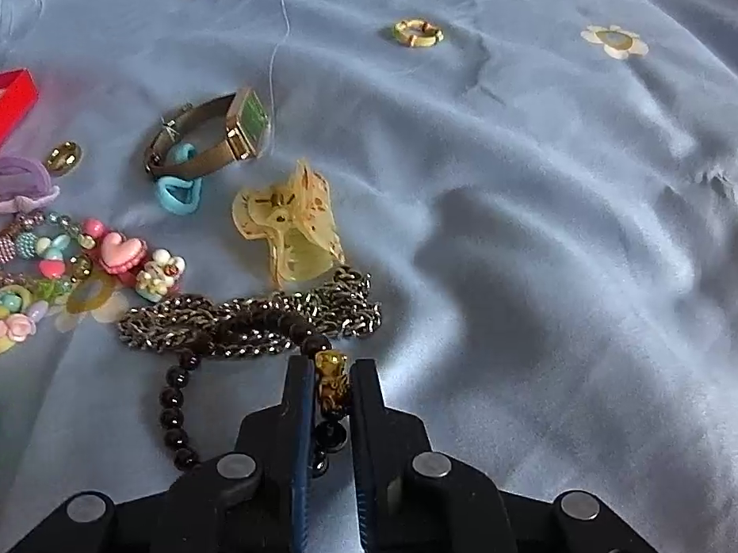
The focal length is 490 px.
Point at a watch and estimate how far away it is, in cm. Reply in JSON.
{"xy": [246, 122], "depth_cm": 22.0}
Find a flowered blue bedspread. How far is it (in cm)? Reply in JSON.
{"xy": [648, 219], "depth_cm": 17.4}
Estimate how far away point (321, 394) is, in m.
0.120
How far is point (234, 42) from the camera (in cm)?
28.2
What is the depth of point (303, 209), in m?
0.167
